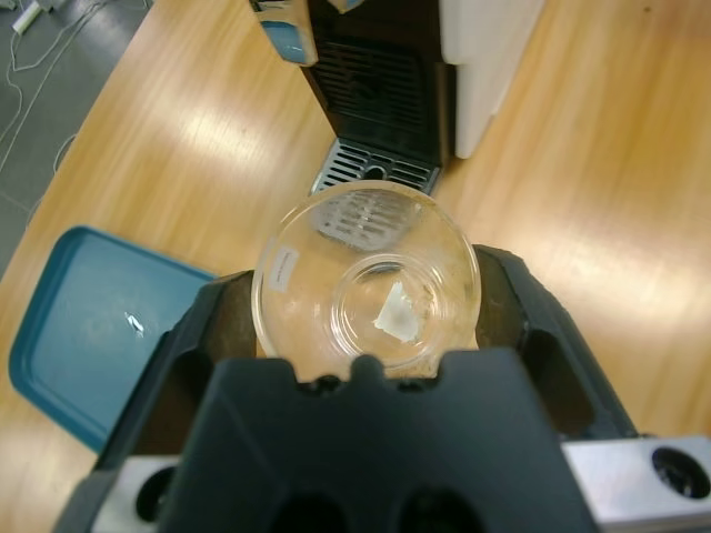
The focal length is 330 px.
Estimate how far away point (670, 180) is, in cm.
21.2
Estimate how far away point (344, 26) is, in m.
0.14
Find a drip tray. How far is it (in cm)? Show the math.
Location: (351, 161)
Endpoints: (322, 166), (438, 166)
Apparent size = 438 - 322 = 116 px
Physical size ≈ 8.5 cm
Distance = focal length · physical size / apparent size = 330 · 8.5 / 116 = 24.2 cm
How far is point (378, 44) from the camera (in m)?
0.15
